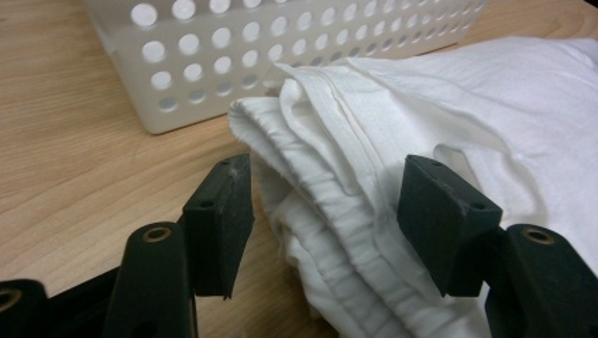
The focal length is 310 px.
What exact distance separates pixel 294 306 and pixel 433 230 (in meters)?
0.071

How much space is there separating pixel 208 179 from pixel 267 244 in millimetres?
63

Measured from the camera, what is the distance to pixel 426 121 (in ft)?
0.463

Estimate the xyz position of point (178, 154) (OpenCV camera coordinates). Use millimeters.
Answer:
(-64, -8, 163)

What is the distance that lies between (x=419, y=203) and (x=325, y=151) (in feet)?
0.114

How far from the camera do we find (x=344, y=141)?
108mm

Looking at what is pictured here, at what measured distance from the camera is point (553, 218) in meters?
0.112

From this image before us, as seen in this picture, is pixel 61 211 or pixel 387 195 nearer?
pixel 387 195

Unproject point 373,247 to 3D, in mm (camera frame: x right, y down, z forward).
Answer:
(23, 24, 94)

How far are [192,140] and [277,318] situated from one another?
0.103m

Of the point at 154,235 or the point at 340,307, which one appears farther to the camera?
the point at 340,307

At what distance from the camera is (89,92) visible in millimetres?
179

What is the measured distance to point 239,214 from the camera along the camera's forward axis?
0.088 meters

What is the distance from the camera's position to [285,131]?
0.114 m

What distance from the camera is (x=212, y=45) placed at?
0.453ft

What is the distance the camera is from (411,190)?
9.3 centimetres

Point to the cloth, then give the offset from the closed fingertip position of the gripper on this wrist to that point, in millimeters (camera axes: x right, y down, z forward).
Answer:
(353, 185), offset (8, -2, -12)

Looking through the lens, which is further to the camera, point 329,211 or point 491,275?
point 329,211
